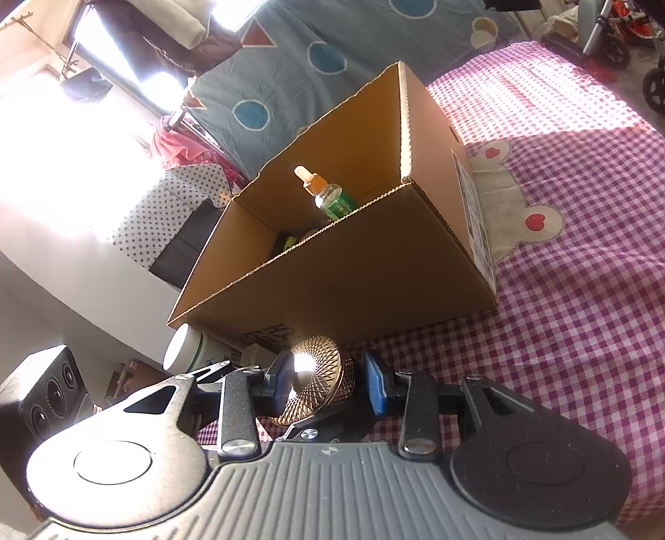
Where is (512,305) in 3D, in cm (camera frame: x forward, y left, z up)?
(16.1, -10.7, -1.3)

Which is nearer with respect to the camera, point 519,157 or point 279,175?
point 519,157

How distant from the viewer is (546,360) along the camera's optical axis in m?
0.13

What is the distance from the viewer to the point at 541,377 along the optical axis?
12.7 cm

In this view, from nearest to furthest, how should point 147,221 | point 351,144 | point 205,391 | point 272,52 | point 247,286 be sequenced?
1. point 205,391
2. point 247,286
3. point 351,144
4. point 147,221
5. point 272,52

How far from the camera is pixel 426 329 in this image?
0.20 meters

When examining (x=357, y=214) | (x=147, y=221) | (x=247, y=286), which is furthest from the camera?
(x=147, y=221)

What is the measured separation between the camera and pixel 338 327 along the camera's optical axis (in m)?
0.22

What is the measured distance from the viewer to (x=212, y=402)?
84mm

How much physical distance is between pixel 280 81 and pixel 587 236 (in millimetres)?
1539

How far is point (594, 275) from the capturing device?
123mm

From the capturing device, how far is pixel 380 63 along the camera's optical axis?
44.68 inches

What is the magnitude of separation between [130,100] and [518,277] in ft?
7.76

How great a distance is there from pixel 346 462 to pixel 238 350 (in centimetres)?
27.0

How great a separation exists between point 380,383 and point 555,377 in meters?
0.10

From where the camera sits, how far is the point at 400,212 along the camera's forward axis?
4.88 inches

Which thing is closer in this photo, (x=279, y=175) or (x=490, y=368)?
(x=490, y=368)

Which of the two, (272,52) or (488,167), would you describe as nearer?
(488,167)

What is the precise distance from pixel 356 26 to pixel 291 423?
1477 millimetres

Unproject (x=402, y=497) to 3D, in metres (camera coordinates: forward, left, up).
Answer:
(0.042, -0.012, -0.036)

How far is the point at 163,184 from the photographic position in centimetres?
111.1

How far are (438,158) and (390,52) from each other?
1.34m

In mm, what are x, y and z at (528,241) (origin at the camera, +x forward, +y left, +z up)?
(172, -130, 27)
